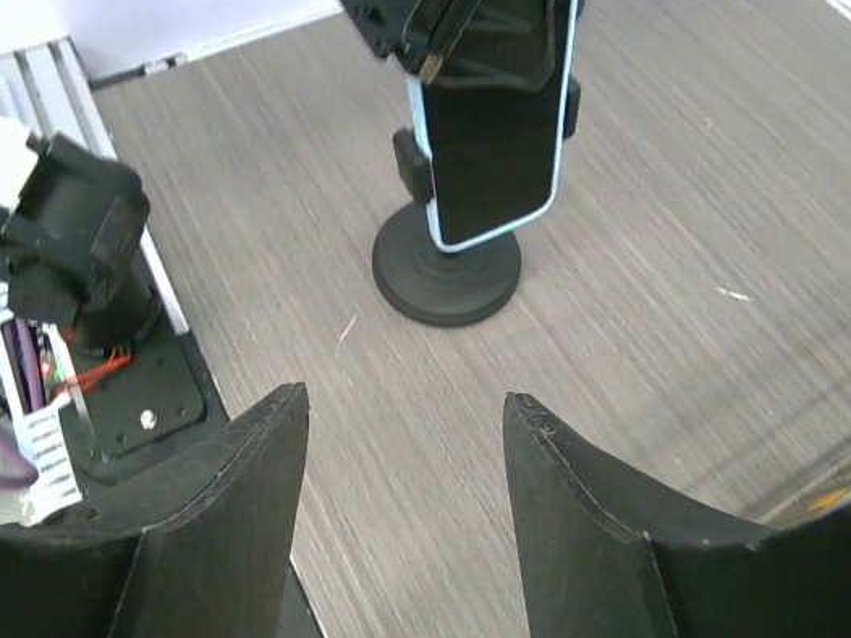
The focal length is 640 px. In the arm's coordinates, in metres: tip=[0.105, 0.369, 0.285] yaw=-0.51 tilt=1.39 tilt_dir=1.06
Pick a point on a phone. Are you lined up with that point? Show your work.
Phone: pixel (497, 172)
Going straight down, the gripper lands at: (405, 579)
Error right in the image: about 0.044 m
Error up in the image: about 0.169 m
Image right, in the arm's axes = (cos(yaw), sin(yaw)) = (cos(-0.51), sin(-0.51)) = (0.873, -0.488)
Image up, in the arm's axes = (-sin(yaw), cos(yaw)) = (0.488, 0.873)
Move = error right * image right + error up * image up = 0.044 * (0.873, -0.488) + 0.169 * (0.488, 0.873) = (0.121, 0.126) m
Target = tip + move = (0.105, 0.369) + (0.121, 0.126) = (0.226, 0.495) m
Distance to move = sqrt(0.121^2 + 0.126^2) = 0.175 m
Lined up (within 0.02 m)? 0.175 >= 0.02, so no
